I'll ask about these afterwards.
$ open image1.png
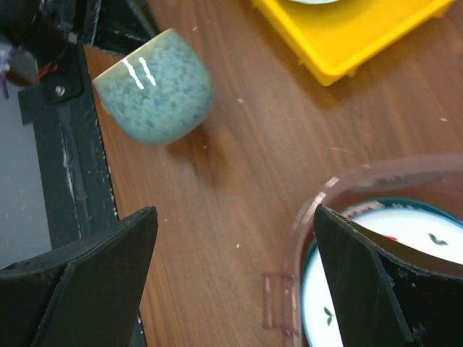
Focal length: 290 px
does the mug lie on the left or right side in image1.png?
left
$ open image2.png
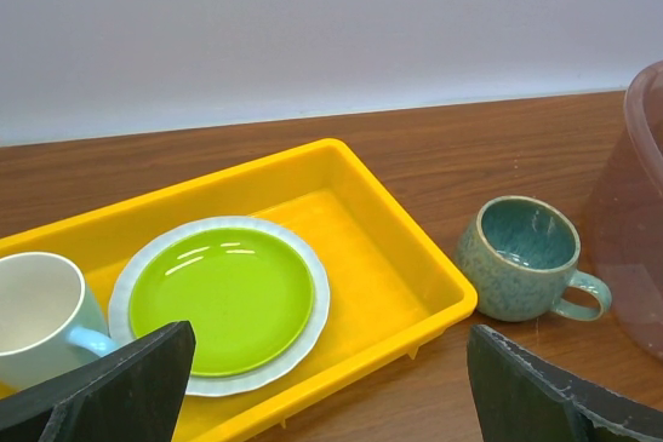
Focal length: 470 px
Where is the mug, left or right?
right
